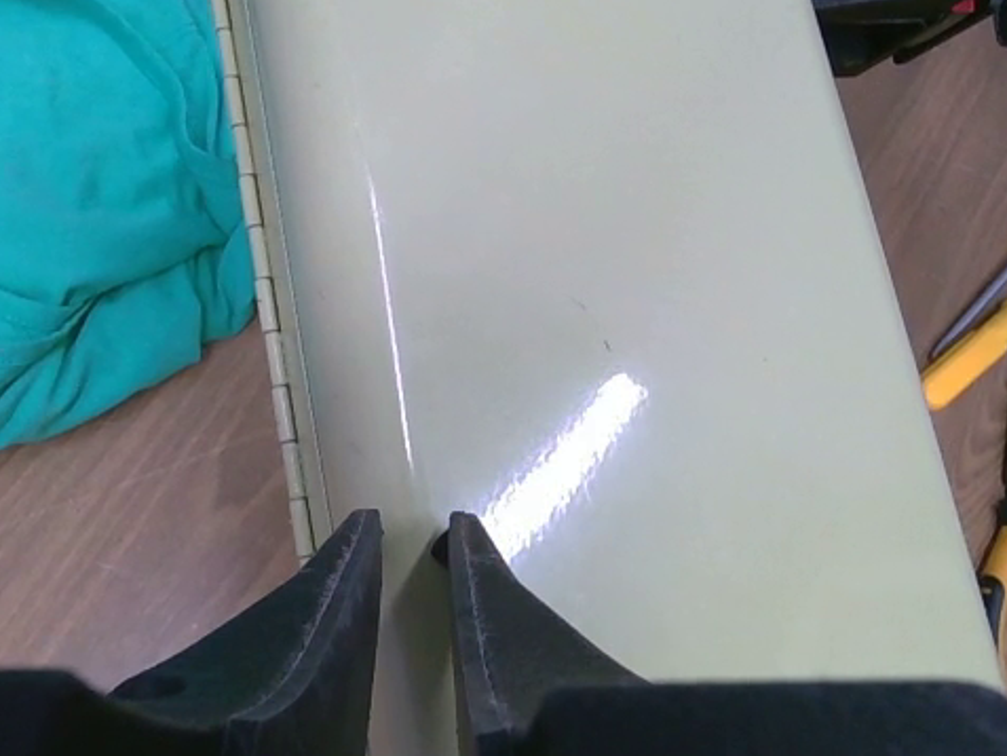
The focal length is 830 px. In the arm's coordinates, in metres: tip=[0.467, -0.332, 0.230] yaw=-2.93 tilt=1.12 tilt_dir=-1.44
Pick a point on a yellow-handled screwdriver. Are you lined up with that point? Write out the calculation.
Yellow-handled screwdriver: pixel (972, 357)
Going straight down, the gripper lands at: (410, 533)
Error right in the picture ≈ 0.296 m
Error up in the picture ≈ 0.109 m
Picture right, in the arm's axes = (cos(yaw), sin(yaw)) = (cos(-2.93), sin(-2.93)) = (-0.978, -0.210)
Picture up, in the arm's axes = (-sin(yaw), cos(yaw)) = (0.210, -0.978)
Move = error right · picture right + error up · picture up = 0.296 · (-0.978, -0.210) + 0.109 · (0.210, -0.978) = (-0.267, -0.169) m
Goal = tip + move = (0.467, -0.332) + (-0.267, -0.169) = (0.200, -0.501) m
Length of the move = √((-0.267)² + (-0.169)²) = 0.316 m
Lined up (within 0.02 m)? 0.316 ≥ 0.02, so no
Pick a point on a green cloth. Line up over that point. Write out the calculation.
Green cloth: pixel (9, 235)
Going straight down, the gripper lands at: (410, 533)
Error right in the picture ≈ -0.132 m
Error up in the picture ≈ 0.120 m
Picture right, in the arm's axes = (cos(yaw), sin(yaw)) = (cos(-2.93), sin(-2.93)) = (-0.978, -0.210)
Picture up, in the arm's axes = (-sin(yaw), cos(yaw)) = (0.210, -0.978)
Move = error right · picture right + error up · picture up = -0.132 · (-0.978, -0.210) + 0.120 · (0.210, -0.978) = (0.154, -0.090) m
Goal = tip + move = (0.467, -0.332) + (0.154, -0.090) = (0.621, -0.422) m
Length of the move = √(0.154² + (-0.090)²) = 0.178 m
Lined up already (within 0.02 m)? 0.178 ≥ 0.02, so no
